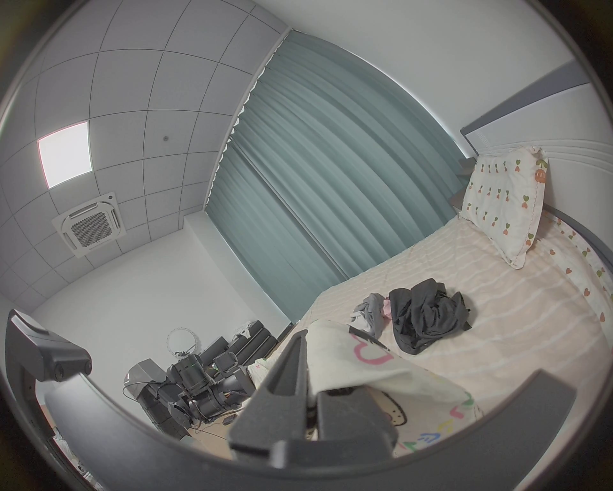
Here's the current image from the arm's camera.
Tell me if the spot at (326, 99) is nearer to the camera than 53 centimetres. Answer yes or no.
no
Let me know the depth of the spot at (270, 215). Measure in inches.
Approximately 85.6 inches.
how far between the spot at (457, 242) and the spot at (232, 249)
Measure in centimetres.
It comes to 323.6 centimetres.
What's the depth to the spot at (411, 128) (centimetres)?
The camera is 107.0 centimetres from the spot at (411, 128).
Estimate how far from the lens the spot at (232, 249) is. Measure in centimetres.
About 302.5 centimetres from the camera.
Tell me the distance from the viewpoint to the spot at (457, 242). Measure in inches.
I'd say 27.5 inches.
